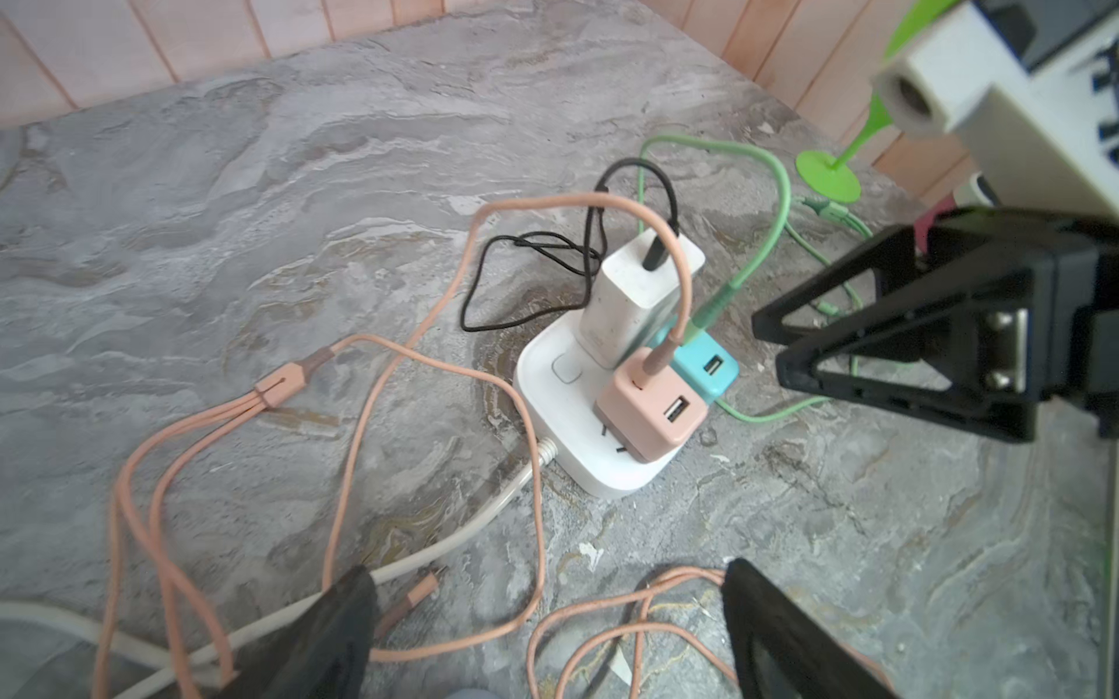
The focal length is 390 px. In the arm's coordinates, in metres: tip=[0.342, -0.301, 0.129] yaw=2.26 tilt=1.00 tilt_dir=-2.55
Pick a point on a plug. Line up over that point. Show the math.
Plug: at (654, 416)
Going straight down, the gripper lands at: (507, 594)
Offset right in the image ≈ 0.054 m
Offset up in the image ≈ 0.061 m
Image right, in the arm's axes = (cos(yaw), sin(yaw)) = (cos(2.26), sin(2.26)) = (-0.636, 0.772)
Image up, in the arm's axes = (-sin(yaw), cos(yaw)) = (-0.772, -0.636)
Move = offset right × image right + offset up × image up = 0.054 × (-0.636, 0.772) + 0.061 × (-0.772, -0.636) = (-0.081, 0.003) m
Target = tip + move = (0.342, -0.301) + (-0.081, 0.003) = (0.261, -0.298) m
Length of the move = √((-0.081)² + 0.003²) = 0.081 m
Lined up to begin with (within 0.02 m)? 0.081 ≥ 0.02, so no
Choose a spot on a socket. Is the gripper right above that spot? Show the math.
Socket: at (561, 380)
Going straight down, the gripper lands at: (507, 594)
Offset right in the image ≈ 0.023 m
Offset up in the image ≈ 0.097 m
Image right, in the arm's axes = (cos(yaw), sin(yaw)) = (cos(2.26), sin(2.26)) = (-0.636, 0.772)
Image up, in the arm's axes = (-sin(yaw), cos(yaw)) = (-0.772, -0.636)
Move = offset right × image right + offset up × image up = 0.023 × (-0.636, 0.772) + 0.097 × (-0.772, -0.636) = (-0.090, -0.044) m
Target = tip + move = (0.342, -0.301) + (-0.090, -0.044) = (0.252, -0.345) m
Length of the move = √((-0.090)² + (-0.044)²) = 0.100 m
Lined up (within 0.02 m)? 0.100 ≥ 0.02, so no
